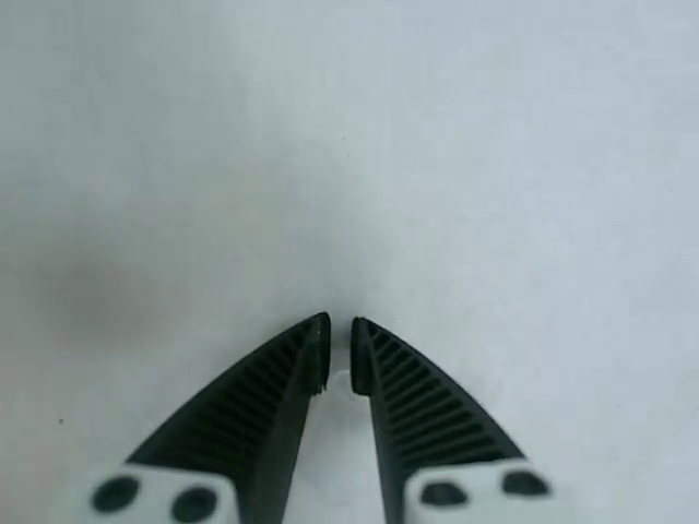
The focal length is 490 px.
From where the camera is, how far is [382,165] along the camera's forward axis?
0.435 ft

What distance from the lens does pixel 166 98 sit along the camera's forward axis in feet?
0.41

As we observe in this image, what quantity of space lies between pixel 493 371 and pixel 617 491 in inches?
2.59

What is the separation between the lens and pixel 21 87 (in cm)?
12.4

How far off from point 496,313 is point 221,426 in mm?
87

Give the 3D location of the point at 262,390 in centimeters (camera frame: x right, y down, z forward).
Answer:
(-2.0, 2.6, 10.2)

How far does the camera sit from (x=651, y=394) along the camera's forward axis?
15.7 cm

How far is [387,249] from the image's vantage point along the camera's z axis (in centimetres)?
14.0

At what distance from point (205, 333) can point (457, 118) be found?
9.4 cm

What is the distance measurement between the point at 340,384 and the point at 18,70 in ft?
0.40

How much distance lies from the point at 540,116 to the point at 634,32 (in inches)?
1.21

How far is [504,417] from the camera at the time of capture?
157mm

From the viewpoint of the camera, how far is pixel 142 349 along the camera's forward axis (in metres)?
0.15

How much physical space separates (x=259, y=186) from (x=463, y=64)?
0.06 metres

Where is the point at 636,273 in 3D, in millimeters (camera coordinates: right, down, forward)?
(81, 3, 145)

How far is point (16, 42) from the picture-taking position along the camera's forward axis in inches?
4.76

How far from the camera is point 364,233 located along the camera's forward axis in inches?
5.43

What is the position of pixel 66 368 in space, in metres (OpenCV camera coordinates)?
(-0.087, 0.032, 0.147)
